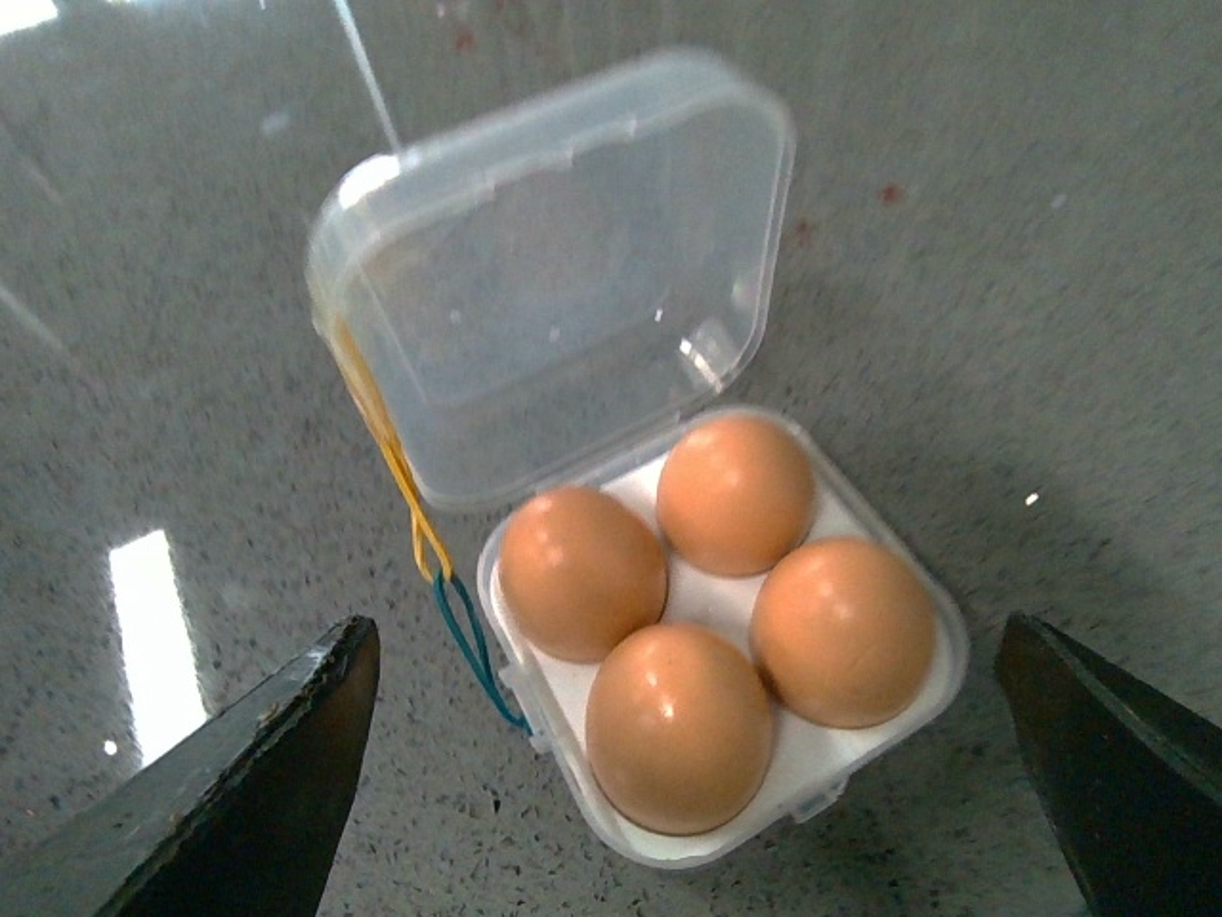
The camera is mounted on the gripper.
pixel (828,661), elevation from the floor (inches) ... 2.1
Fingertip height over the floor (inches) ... 4.6
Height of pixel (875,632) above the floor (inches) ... 2.2
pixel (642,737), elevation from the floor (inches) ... 2.2
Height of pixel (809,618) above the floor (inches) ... 2.2
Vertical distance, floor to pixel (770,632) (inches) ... 1.9
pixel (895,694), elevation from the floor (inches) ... 1.8
